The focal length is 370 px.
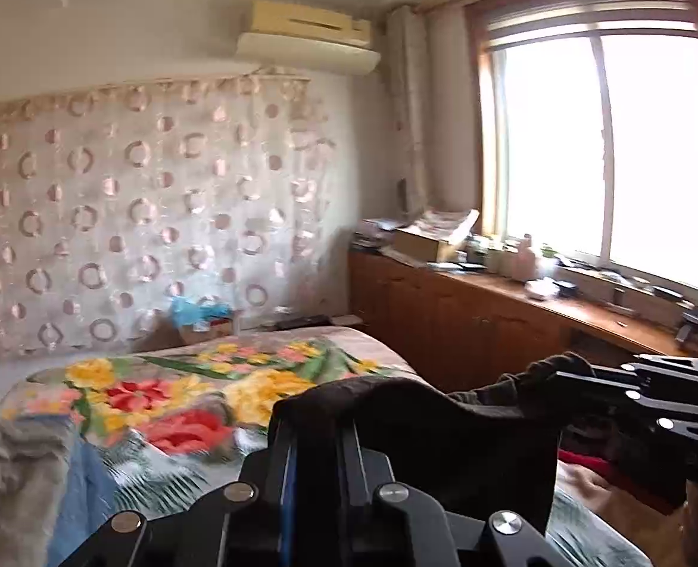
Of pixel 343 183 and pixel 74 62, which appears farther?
pixel 343 183

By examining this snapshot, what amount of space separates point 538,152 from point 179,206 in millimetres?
1867

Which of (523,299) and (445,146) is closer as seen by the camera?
(523,299)

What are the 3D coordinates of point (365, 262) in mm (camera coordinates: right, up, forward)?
(100, 122, 2181)

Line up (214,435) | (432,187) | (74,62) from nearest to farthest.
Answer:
(214,435) → (74,62) → (432,187)

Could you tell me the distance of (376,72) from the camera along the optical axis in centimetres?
216.3

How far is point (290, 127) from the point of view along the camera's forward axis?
6.455ft

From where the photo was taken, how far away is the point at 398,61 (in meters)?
1.968

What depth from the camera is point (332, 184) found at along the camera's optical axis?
2.174 meters

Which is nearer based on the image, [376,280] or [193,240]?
[193,240]

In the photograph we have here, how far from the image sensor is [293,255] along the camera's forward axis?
2121 mm

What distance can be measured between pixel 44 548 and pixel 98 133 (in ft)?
6.296

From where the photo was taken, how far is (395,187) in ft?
7.822

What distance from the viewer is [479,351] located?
5.118ft

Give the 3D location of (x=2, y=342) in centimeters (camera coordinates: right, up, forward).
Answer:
(-187.2, -23.7, 131.8)

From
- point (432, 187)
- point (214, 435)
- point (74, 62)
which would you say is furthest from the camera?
point (432, 187)

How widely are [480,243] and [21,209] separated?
2.404 metres

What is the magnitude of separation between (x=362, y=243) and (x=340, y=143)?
0.635m

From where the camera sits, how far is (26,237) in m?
1.333

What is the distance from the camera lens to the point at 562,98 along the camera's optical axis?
1445 millimetres

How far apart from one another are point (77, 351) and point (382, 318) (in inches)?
68.17

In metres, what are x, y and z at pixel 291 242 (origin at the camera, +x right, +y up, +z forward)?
(-0.327, 0.238, 2.103)

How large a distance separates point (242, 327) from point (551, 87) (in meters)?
2.148
